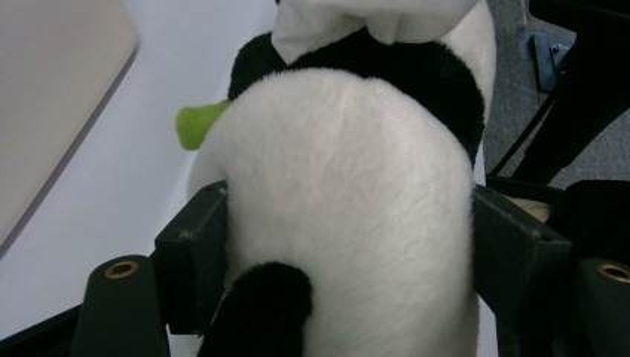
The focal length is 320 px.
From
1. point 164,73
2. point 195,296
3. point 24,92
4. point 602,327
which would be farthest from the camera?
point 164,73

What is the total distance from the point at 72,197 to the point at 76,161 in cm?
3.0

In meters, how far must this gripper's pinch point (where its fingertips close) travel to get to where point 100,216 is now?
0.195

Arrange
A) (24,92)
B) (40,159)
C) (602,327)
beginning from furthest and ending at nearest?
1. (40,159)
2. (24,92)
3. (602,327)

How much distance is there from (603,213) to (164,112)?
1.367ft

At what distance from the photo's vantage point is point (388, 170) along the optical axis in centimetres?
7.2

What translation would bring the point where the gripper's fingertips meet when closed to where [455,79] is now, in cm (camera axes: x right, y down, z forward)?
(4.0, -4.3, 0.1)

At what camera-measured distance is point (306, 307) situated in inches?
2.76

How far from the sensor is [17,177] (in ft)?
0.674

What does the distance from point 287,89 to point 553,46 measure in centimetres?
155.1

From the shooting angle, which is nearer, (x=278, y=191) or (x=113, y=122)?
(x=278, y=191)

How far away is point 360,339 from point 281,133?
50 mm

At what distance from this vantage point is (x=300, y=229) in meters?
0.074

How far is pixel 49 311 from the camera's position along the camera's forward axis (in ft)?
0.644

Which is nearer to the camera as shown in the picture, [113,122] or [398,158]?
[398,158]

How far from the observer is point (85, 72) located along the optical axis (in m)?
0.237

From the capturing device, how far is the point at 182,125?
11.8cm

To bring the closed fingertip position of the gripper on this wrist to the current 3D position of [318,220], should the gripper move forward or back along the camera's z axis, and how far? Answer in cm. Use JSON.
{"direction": "back", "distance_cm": 4.1}

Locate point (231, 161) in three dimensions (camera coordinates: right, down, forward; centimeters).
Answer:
(-2.2, -0.5, 8.4)

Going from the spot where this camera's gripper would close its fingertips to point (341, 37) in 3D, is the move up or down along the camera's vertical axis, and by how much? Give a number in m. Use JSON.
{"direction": "up", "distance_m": 0.056}

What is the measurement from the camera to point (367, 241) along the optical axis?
71mm

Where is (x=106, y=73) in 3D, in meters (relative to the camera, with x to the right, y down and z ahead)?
(-0.168, -0.085, 0.258)

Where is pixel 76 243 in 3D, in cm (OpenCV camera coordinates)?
(-16.1, 4.3, 21.5)

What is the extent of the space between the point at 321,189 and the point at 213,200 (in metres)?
0.029

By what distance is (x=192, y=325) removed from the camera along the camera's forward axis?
0.235ft

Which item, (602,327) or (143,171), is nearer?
(602,327)

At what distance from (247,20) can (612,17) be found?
32.6 cm
